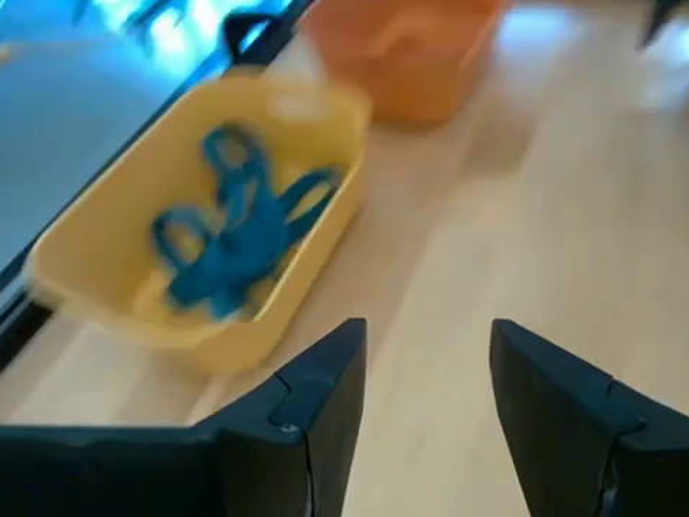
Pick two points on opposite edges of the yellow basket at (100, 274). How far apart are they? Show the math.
True size ≈ 15.0 cm
Edges: (126, 152), (320, 268)
Size in the image = √((320 − 126)² + (268 − 152)²) = 226 px
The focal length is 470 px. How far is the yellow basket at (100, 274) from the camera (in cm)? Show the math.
Depth = focal length × true size ÷ size in the image = 470 × 15.0 ÷ 226 = 31.2 cm
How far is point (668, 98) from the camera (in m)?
0.398
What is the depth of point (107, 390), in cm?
29.6
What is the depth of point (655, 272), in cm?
30.2
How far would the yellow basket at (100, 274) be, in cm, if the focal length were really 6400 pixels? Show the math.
Depth = focal length × true size ÷ size in the image = 6400 × 15.0 ÷ 226 = 424.8 cm
